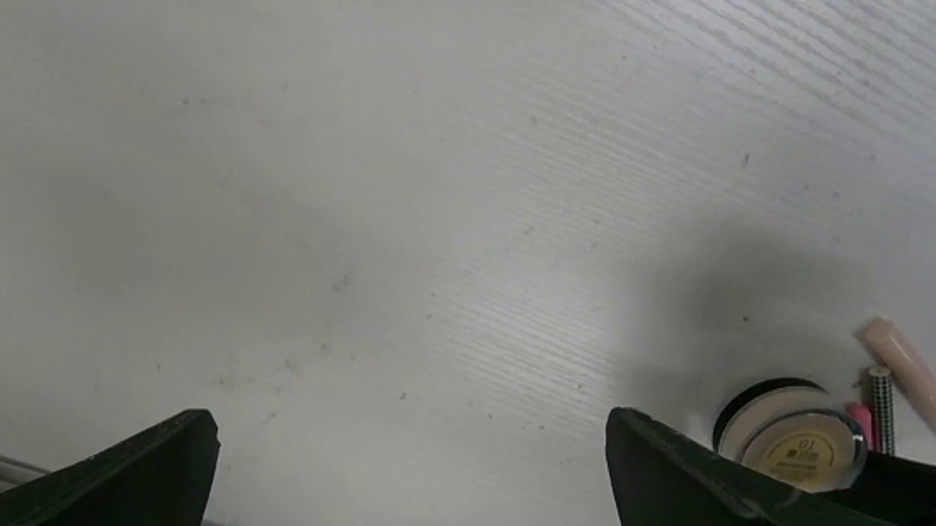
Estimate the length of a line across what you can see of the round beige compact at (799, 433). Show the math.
Real size ≈ 6.5 cm
Edge pixels: (730, 403), (863, 461)
Apparent size = √((863 − 730)² + (461 − 403)²) = 145 px
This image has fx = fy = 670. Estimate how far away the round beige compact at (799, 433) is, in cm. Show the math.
Depth = focal length × real size / apparent size = 670 × 6.5 / 145 = 30.0 cm
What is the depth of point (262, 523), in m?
0.36
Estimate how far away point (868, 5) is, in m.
0.25
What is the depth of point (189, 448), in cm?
13.6
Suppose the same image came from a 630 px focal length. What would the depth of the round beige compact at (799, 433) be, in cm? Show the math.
Depth = focal length × real size / apparent size = 630 × 6.5 / 145 = 28.2 cm
